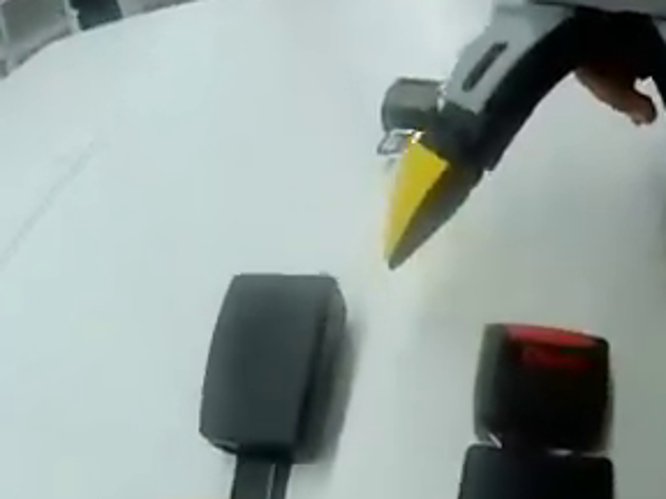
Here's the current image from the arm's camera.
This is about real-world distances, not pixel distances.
The straight-line distance between the spot at pixel [52, 440] and the spot at pixel [167, 449] is 3 inches.
Of the spot at pixel [114, 121] and the spot at pixel [206, 40], nearest the camera position is the spot at pixel [114, 121].
In this image, the spot at pixel [449, 54] is behind the spot at pixel [52, 440] by roughly 9 inches.
